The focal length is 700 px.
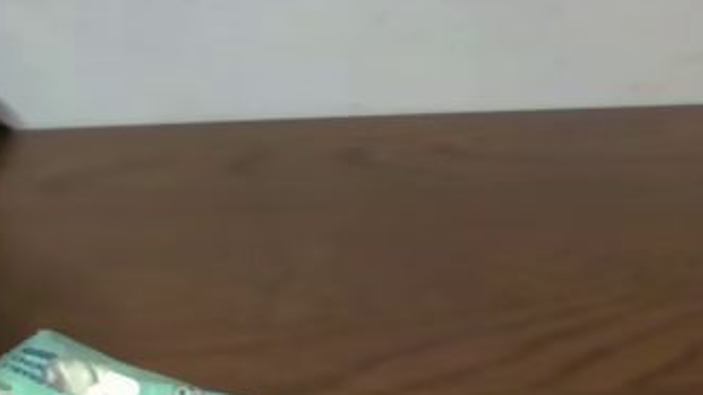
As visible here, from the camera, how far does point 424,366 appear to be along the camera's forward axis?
13.28 inches

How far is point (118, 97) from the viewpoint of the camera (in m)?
0.569

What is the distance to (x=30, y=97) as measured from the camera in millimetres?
562

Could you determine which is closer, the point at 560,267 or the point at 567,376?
the point at 567,376

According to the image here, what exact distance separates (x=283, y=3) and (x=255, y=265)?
0.233m

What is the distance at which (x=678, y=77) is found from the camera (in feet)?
1.992

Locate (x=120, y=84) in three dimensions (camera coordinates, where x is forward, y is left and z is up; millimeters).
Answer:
(564, 187, 91)

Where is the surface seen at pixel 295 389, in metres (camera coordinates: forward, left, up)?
(0.324, 0.026, -0.091)

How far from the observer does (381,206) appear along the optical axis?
1.542ft

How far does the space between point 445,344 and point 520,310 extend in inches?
2.05

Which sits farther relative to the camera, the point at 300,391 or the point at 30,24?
the point at 30,24

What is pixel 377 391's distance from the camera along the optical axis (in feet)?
1.059

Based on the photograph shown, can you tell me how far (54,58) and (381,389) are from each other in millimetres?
391

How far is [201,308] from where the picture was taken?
1.225ft

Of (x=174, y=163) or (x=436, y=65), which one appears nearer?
(x=174, y=163)

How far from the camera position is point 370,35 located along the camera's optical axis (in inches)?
22.14

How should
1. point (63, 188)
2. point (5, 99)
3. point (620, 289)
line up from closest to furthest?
point (620, 289)
point (63, 188)
point (5, 99)

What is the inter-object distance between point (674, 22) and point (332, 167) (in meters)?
0.315

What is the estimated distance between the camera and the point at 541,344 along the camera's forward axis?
352mm

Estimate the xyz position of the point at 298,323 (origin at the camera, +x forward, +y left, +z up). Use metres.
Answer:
(0.363, 0.028, -0.067)

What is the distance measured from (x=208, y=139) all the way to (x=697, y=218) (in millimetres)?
361

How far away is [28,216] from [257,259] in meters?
0.163

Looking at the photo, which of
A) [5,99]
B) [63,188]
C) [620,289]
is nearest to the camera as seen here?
[620,289]
